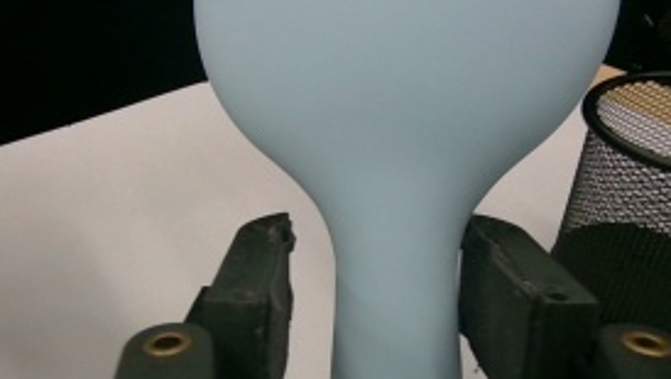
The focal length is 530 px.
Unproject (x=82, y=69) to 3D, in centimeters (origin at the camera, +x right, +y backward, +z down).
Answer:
(-38.5, -81.5, -18.1)

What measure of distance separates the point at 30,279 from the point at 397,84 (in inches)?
11.64

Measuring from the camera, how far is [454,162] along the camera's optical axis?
0.09 m

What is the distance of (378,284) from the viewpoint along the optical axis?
9.5cm

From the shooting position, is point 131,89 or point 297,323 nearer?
point 297,323

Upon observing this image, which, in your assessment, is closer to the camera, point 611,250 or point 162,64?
point 611,250

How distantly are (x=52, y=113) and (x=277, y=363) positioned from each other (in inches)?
34.24

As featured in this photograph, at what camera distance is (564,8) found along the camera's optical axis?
8.7 centimetres

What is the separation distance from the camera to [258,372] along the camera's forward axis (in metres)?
0.07

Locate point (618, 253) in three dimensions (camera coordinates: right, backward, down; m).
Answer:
(0.122, -0.229, 0.028)

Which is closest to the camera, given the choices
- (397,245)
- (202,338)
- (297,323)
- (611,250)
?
(202,338)

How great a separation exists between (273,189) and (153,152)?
0.11 metres

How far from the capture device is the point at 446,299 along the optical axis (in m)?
0.08

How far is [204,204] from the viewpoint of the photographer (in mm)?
354

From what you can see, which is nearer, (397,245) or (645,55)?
(397,245)

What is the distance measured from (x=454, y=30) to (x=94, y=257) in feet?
0.96

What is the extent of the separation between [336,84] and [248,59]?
0.02m

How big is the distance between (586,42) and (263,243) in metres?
0.06

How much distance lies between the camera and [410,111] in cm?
8.9

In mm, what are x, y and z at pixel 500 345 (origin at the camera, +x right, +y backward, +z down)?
(25, -78, 23)

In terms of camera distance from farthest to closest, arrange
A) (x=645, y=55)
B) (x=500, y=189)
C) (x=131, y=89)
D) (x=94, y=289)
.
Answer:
(x=645, y=55) → (x=131, y=89) → (x=500, y=189) → (x=94, y=289)

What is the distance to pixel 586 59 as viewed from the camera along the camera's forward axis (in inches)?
3.62

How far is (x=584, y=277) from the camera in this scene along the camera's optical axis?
250 mm
